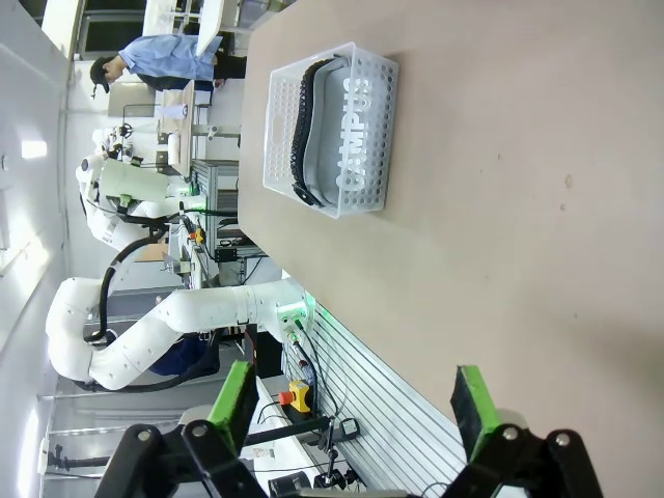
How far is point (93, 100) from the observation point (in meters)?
3.92

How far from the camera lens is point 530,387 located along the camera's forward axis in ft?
0.99

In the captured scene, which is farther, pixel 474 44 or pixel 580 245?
pixel 474 44

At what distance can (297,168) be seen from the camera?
460 mm

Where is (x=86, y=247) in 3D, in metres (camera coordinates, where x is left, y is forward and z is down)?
(3.318, 4.342, -0.116)

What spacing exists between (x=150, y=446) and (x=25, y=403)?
367.6 cm

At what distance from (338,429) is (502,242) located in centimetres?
71.1

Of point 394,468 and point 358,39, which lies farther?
point 394,468

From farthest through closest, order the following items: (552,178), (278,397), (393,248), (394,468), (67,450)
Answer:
1. (67,450)
2. (278,397)
3. (394,468)
4. (393,248)
5. (552,178)

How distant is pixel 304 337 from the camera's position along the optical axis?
1.02 metres

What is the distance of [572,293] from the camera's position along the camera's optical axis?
26.5 cm

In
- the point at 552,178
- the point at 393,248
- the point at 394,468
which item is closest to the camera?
the point at 552,178

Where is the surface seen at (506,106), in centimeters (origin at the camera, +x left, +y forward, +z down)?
(-16.1, 30.4, -13.8)

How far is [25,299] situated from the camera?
102.74 inches

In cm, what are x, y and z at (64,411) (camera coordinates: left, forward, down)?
(264.7, 283.1, 153.8)

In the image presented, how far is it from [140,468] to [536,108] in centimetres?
35.7

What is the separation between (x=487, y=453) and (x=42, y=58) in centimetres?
448.6

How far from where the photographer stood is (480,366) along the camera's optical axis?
1.169 feet

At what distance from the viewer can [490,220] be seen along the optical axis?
339 millimetres

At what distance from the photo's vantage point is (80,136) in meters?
3.96

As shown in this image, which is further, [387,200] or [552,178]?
[387,200]

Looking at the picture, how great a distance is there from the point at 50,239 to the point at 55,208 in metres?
0.46

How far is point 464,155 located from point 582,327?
20.2 cm
